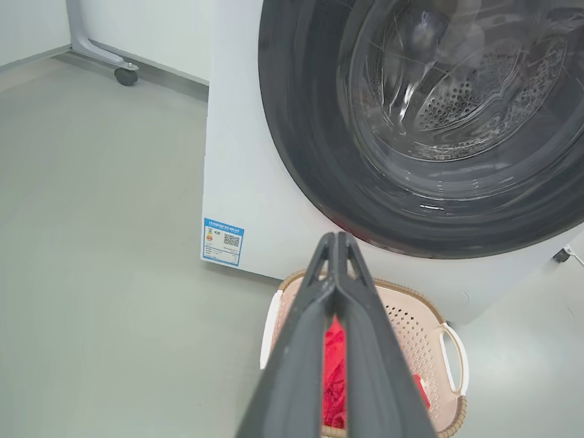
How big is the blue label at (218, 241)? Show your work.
Physical size: about 7.4 cm
Edge pixels: (202, 239), (241, 246)
Apparent size = sqrt((241 - 202)^2 + (246 - 239)^2) = 40 px
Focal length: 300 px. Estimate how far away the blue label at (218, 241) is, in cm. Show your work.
Distance = focal length * physical size / apparent size = 300 * 7.4 / 40 = 55.5 cm
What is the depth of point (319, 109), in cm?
36.6
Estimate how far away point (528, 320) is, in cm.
84.7
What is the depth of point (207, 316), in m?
0.53
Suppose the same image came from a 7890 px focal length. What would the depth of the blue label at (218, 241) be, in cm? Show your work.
Distance = focal length * physical size / apparent size = 7890 * 7.4 / 40 = 1459.7 cm
